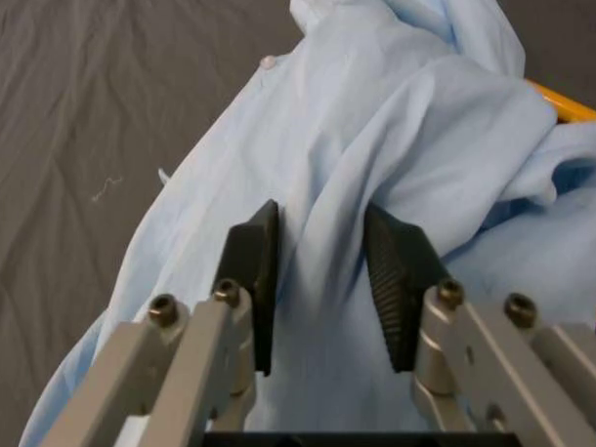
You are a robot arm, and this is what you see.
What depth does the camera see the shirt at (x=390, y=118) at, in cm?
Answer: 13.0 cm.
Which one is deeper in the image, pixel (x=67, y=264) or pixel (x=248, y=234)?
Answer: Pixel (x=67, y=264).
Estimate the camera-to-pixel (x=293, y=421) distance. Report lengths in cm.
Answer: 12.4 cm.
